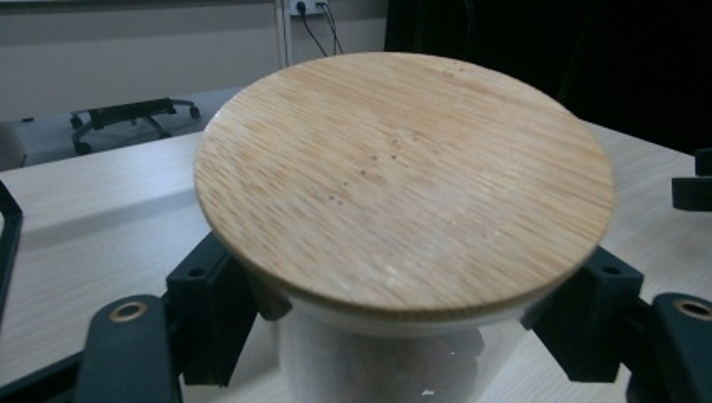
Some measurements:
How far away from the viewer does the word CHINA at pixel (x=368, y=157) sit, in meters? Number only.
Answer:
not in view
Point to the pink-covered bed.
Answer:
not visible
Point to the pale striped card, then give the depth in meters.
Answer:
no pale striped card in this image
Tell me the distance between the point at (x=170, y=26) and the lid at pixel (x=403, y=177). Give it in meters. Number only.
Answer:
1.585
